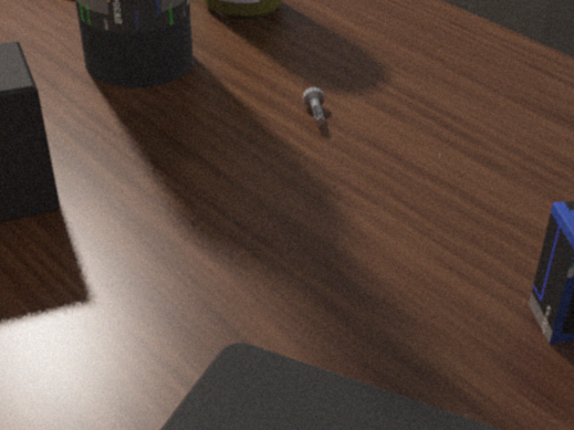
Say the depth of the point at [400, 176]. (Unit: cm)
Answer: 53.1 cm from the camera.
Identify whichever of the bolt located at [314, 103] and the point at [239, 3] lies farther from the camera.
Answer: The point at [239, 3], it's more distant.
I'd like the distance from the camera to the point at [434, 429]. (Unit: cm)
Answer: Close to 36.4 cm.
Please report the distance between the lens and the point at [168, 381]. (Unit: cm)
Answer: Somewhere near 39.7 cm.
Find the depth of the point at [177, 282]. (Unit: cm)
Answer: Its depth is about 45.2 cm.
Distance, the bolt located at [314, 103] to the point at [400, 176]? (Unit: cm)
Answer: Best guess: 8.7 cm.
Give me the range from the camera to the point at [31, 386]. (Unit: cm)
Answer: Roughly 39.5 cm.
